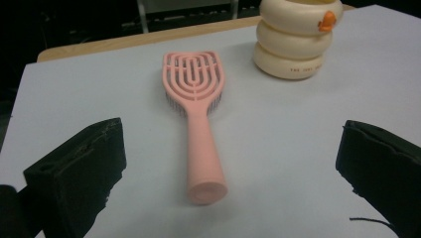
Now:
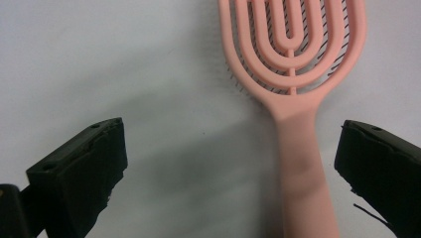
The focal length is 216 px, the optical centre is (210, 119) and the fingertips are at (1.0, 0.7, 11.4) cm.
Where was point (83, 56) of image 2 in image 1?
[89, 99]
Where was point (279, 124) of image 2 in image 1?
[188, 113]
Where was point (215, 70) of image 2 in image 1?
[162, 106]
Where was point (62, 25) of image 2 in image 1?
[80, 86]
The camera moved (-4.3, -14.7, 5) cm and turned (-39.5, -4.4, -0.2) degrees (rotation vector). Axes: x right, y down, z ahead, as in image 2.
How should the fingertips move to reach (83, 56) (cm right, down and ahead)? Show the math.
In image 1: (89, 99)
Lens distortion: small
With the camera's turn undone = (89, 99) rotated by (39.5, 4.4, 0.2) degrees = (69, -89)
Parallax in y = -89 - 56 = -145 px
Pixels from centre = -89 - 119 = -208 px
Depth = (focal length * move down - pixels from centre * move ahead) / parallax = (216 * (-14.7) - (-208) * 5) / (-145) = (-3175.2 - (-1040)) / (-145) = -2135.2 / (-145) = 14.7 cm
Right of the camera = (x - centre x) * depth / focal length = (83 - 210) * 14.7 / 216 = -8.6 cm
Down from the camera = (y - centre y) * depth / focal length = (56 - 119) * 14.7 / 216 = -4.3 cm
Offset = (right, down, depth) - fingertips = (-8.6, -4.3, 14.7) - (1.0, 0.7, 11.4) = (-9.6, -5.0, 3.3) cm
Would closing now pinch that exact spot? no
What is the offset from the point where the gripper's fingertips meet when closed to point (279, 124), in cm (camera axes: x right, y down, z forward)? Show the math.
In image 1: (188, 113)
Lens distortion: small
With the camera's turn undone = (188, 113) rotated by (39.5, 4.4, 0.2) degrees = (201, -69)
Parallax in y = -69 - 124 = -193 px
Pixels from centre = -69 - 119 = -188 px
Depth = (focal length * move down - pixels from centre * move ahead) / parallax = (216 * (-14.7) - (-188) * 5) / (-193) = (-3175.2 - (-940)) / (-193) = -2235.2 / (-193) = 11.6 cm
Right of the camera = (x - centre x) * depth / focal length = (279 - 210) * 11.6 / 216 = 3.7 cm
Down from the camera = (y - centre y) * depth / focal length = (124 - 119) * 11.6 / 216 = 0.3 cm
Offset = (right, down, depth) - fingertips = (3.7, 0.3, 11.6) - (1.0, 0.7, 11.4) = (2.7, -0.4, 0.2) cm
Would closing now pinch that exact spot? maybe
